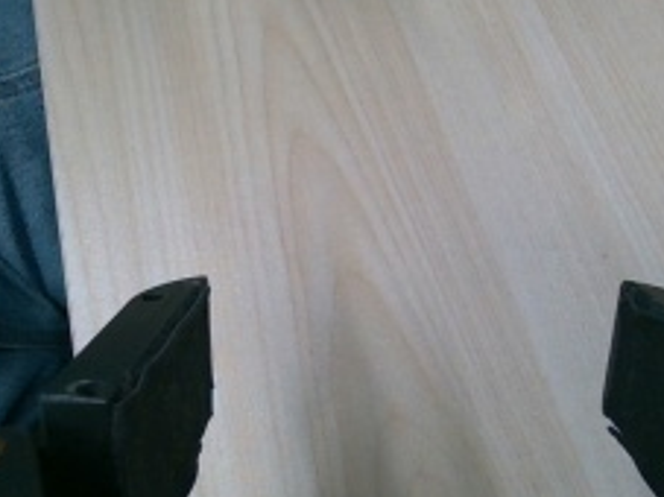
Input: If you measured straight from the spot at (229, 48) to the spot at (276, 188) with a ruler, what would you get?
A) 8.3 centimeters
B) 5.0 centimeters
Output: B
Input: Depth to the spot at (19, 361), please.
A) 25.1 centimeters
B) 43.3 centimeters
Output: A
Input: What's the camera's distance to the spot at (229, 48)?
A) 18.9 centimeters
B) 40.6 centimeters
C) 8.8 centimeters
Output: A
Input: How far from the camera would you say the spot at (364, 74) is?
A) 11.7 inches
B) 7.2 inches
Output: B
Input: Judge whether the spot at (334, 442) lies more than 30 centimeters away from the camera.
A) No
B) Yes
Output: A
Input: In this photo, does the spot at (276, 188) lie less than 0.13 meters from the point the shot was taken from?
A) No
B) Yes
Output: A
